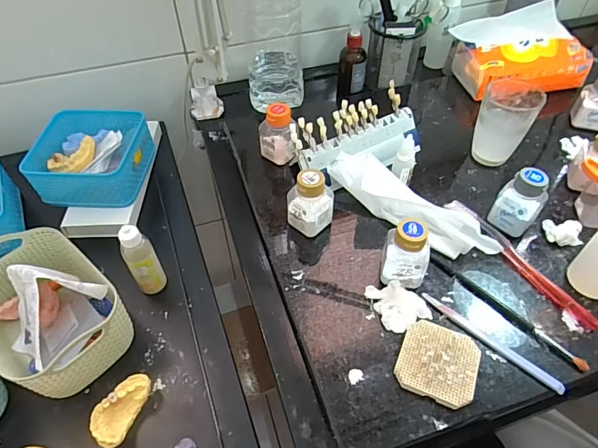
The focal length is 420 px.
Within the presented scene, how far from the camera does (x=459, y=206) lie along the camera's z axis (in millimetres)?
491

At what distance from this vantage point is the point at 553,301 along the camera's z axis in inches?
16.41

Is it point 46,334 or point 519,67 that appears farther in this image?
point 519,67

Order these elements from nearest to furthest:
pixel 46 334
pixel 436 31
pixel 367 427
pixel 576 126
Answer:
1. pixel 367 427
2. pixel 46 334
3. pixel 576 126
4. pixel 436 31

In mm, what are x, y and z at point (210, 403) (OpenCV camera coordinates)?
(-90, 183, 431)

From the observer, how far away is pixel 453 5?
25.72 inches

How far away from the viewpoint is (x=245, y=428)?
16.24 inches

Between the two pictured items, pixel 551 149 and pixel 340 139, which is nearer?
pixel 340 139

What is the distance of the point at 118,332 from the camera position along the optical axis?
43.3 centimetres

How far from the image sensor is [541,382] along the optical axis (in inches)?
14.49

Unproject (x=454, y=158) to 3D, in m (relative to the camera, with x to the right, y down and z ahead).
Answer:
(0.205, -0.086, 0.556)

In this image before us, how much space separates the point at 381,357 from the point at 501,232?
0.683ft

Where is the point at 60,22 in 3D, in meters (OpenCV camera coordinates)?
(-0.497, -0.419, 0.879)

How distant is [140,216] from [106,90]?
25.8cm

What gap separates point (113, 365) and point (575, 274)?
482 millimetres

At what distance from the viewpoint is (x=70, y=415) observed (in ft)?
1.392

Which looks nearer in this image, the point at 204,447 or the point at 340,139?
the point at 204,447

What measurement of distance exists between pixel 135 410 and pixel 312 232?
0.824 feet

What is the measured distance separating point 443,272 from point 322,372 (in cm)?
16.9

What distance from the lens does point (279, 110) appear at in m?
0.515

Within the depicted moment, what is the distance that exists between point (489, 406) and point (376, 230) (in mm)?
206

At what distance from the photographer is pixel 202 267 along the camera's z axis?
53.8 cm

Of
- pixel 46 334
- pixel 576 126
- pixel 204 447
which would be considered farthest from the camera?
pixel 576 126
